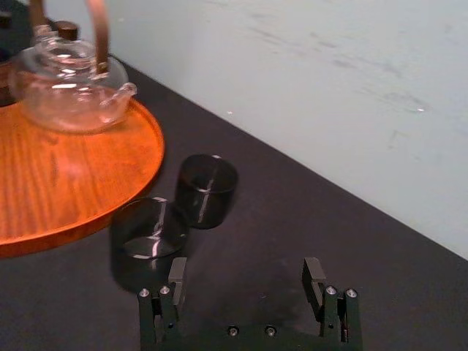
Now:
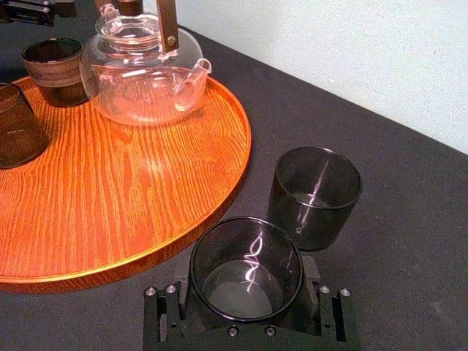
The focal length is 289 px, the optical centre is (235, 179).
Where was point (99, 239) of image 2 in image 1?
[28, 218]
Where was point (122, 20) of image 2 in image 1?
[58, 41]
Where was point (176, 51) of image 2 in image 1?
[106, 74]
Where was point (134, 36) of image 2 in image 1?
[68, 56]
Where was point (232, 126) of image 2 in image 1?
[148, 139]
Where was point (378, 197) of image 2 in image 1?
[254, 195]
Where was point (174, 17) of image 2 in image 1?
[108, 47]
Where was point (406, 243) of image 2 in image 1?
[269, 225]
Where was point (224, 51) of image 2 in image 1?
[144, 78]
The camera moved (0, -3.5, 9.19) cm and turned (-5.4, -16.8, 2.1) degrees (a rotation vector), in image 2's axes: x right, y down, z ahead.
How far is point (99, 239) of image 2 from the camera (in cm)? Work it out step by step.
Match in image 1: (28, 218)
Lens distortion: small
Corrected for the turn = (28, 218) rotated by (5.4, 16.8, -2.1) degrees = (138, 192)
Disparity in y = 192 - 239 = -47 px
Pixels from centre = 192 - 179 = 13 px
Depth = (focal length × move down - pixels from centre × move ahead) / disparity = (289 × (-3.5) - 13 × 9.19) / (-47) = (-1011.5 - 119.47) / (-47) = -1130.97 / (-47) = 24.1 cm
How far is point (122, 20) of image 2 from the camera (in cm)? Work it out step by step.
Match in image 1: (58, 41)
Lens distortion: small
Corrected for the turn = (58, 41) rotated by (5.4, 16.8, -2.1) degrees = (149, 31)
Disparity in x = 149 - 122 = 27 px
Pixels from centre = 149 - 235 = -86 px
Depth = (focal length × move right - pixels from centre × move ahead) / disparity = (289 × 0 - (-86) × 9.19) / 27 = (0 - (-790.34)) / 27 = 790.34 / 27 = 29.3 cm
